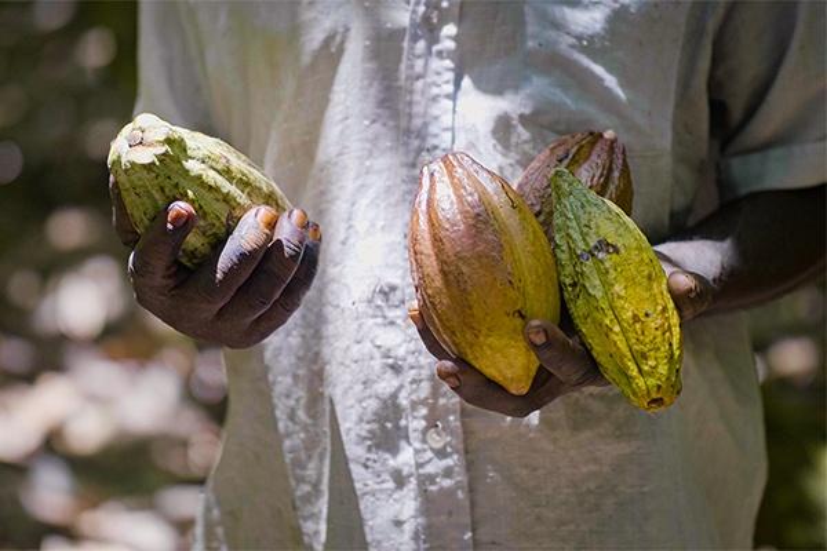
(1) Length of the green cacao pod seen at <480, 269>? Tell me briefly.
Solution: Around 0.5ft long.
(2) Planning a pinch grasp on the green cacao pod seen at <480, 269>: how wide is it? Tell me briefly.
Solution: Approximately 0.3ft.
